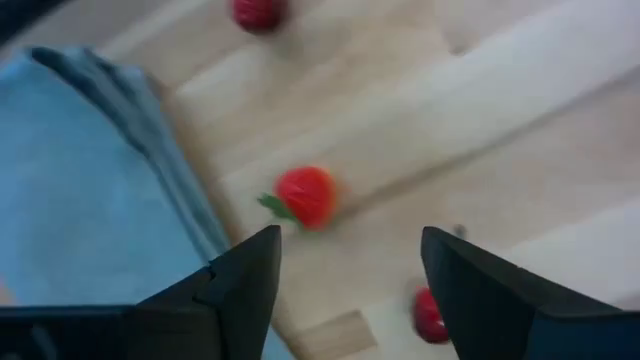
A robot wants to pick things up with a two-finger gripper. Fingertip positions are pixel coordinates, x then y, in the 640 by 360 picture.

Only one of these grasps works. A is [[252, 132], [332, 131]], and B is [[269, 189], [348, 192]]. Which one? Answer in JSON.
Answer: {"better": "B", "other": "misses"}

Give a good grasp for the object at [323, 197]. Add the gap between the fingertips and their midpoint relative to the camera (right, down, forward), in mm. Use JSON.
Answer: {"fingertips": [[260, 170], [355, 217]], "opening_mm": 47, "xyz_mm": [-7, 5, 144]}

